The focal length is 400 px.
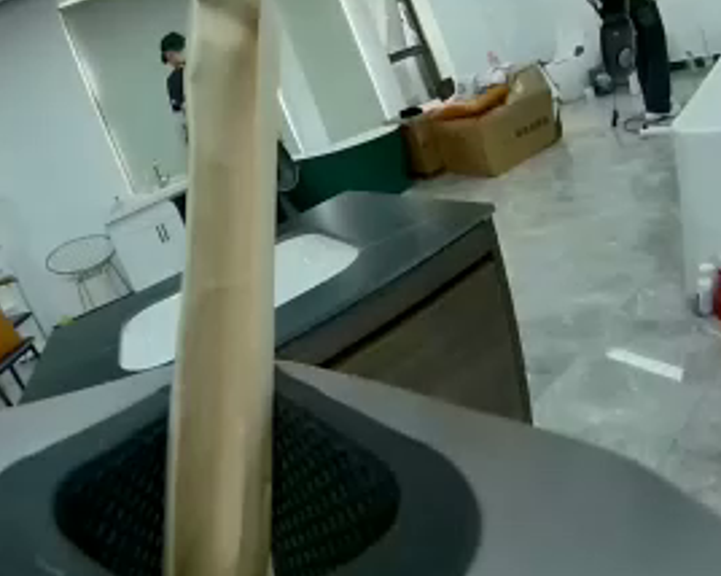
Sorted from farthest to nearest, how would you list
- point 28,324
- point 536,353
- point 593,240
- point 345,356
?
1. point 28,324
2. point 593,240
3. point 536,353
4. point 345,356

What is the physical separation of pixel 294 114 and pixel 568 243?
251.5cm

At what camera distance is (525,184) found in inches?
107.01

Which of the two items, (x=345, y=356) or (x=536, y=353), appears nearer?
(x=345, y=356)

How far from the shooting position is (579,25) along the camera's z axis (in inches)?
152.31

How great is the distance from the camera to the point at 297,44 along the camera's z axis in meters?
3.301

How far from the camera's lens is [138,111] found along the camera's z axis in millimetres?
2770

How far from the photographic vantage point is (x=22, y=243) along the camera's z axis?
8.113 feet

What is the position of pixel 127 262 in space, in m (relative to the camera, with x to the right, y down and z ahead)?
(-1.617, -0.112, 2.585)

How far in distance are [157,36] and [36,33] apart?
1.053 metres

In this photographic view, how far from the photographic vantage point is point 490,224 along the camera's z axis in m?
0.688

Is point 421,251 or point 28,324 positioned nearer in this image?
point 421,251

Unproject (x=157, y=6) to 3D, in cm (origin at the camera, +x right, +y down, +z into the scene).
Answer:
(-164.4, -235.9, 258.7)

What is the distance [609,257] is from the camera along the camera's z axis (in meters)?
1.772

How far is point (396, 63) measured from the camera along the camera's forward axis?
160.35 inches

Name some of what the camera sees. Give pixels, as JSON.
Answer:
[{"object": "packet", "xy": [230, 278]}]

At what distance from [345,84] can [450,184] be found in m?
1.471

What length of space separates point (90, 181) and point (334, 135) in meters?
2.284
